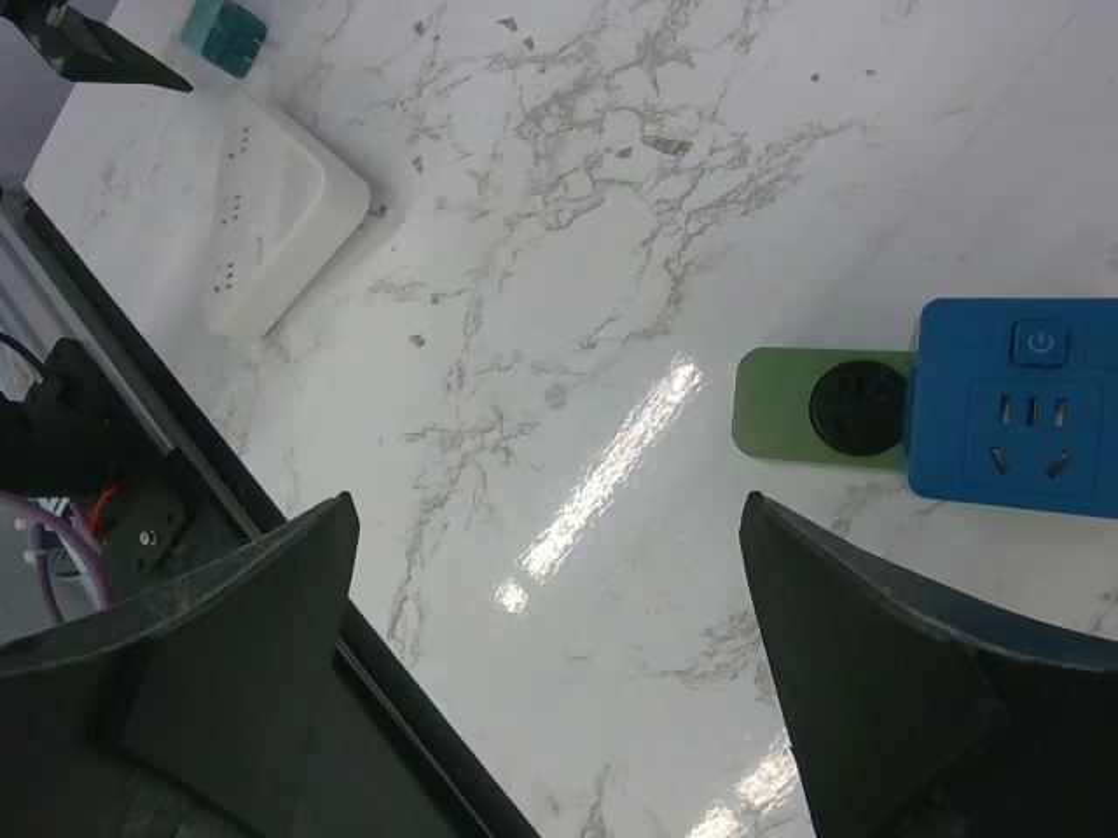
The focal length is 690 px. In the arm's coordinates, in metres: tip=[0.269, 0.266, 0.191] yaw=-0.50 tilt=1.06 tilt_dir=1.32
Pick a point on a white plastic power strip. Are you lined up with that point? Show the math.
White plastic power strip: pixel (292, 201)
Where the gripper would land if it went straight down: (710, 517)
Gap right in the picture ≈ -0.209 m
Gap up in the picture ≈ 0.173 m
Picture right, in the arm's axes = (cos(yaw), sin(yaw)) = (cos(-0.50), sin(-0.50)) = (0.878, -0.479)
Picture up, in the arm's axes = (-sin(yaw), cos(yaw)) = (0.479, 0.878)
Move = gap right × picture right + gap up × picture up = -0.209 × (0.878, -0.479) + 0.173 × (0.479, 0.878) = (-0.101, 0.252) m
Target = tip + move = (0.269, 0.266) + (-0.101, 0.252) = (0.168, 0.518) m
Length of the move = √((-0.101)² + 0.252²) = 0.271 m
Lined up (within 0.02 m)? 0.271 ≥ 0.02, so no
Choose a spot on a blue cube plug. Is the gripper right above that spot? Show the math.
Blue cube plug: pixel (1015, 376)
Where the gripper would land if it went straight down: (710, 517)
Gap right in the picture ≈ 0.105 m
Gap up in the picture ≈ 0.037 m
Picture right, in the arm's axes = (cos(yaw), sin(yaw)) = (cos(-0.50), sin(-0.50)) = (0.878, -0.479)
Picture up, in the arm's axes = (-sin(yaw), cos(yaw)) = (0.479, 0.878)
Move = gap right × picture right + gap up × picture up = 0.105 × (0.878, -0.479) + 0.037 × (0.479, 0.878) = (0.110, -0.018) m
Target = tip + move = (0.269, 0.266) + (0.110, -0.018) = (0.379, 0.248) m
Length of the move = √(0.110² + (-0.018)²) = 0.111 m
Lined up (within 0.02 m)? 0.111 ≥ 0.02, so no
